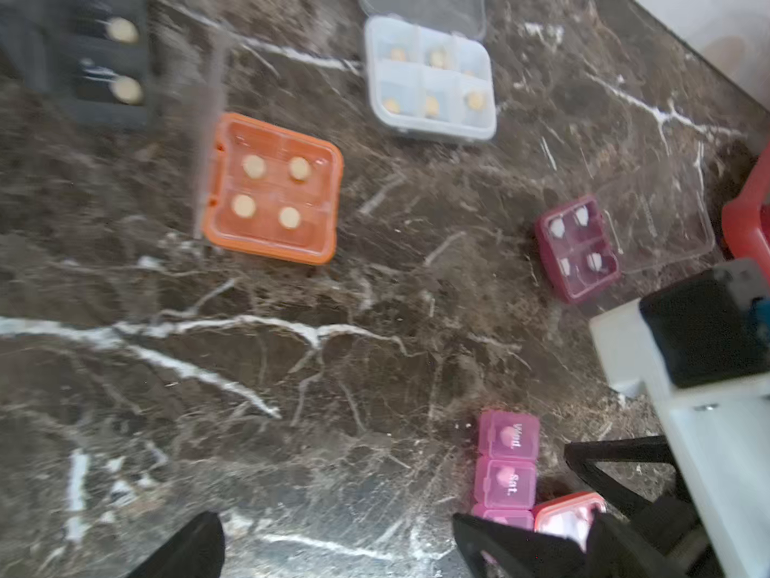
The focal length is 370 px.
Prompt: Please state the horizontal and vertical adjustment that aligns the gripper's axis with the orange pillbox at [276, 190]. Use inches. Use a full sentence.
Response: Depth aside, aligning with the orange pillbox at [276, 190] needs a move of 2.8 inches to the left and 2.3 inches up.

Prompt: Horizontal and vertical move so the jaws point at the blurred dark pillbox at [95, 62]? Use inches. Use a full sentence.
Response: Pointing the fingers straight at the blurred dark pillbox at [95, 62] calls for a shift of 5.8 inches to the left and 4.5 inches up.

Prompt: You're trying to reach the maroon pillbox at [576, 248]. Move left or right? Use a full sentence.
Response: Relative to the end effector, the maroon pillbox at [576, 248] falls on the right.

Prompt: Along the gripper frame's vertical axis, how far is the maroon pillbox at [576, 248] from where the gripper points? Use inches. Use a full sentence.
Response: Seen from the wrist camera, the maroon pillbox at [576, 248] sits off the gripper axis vertically, at 0.3 inches up.

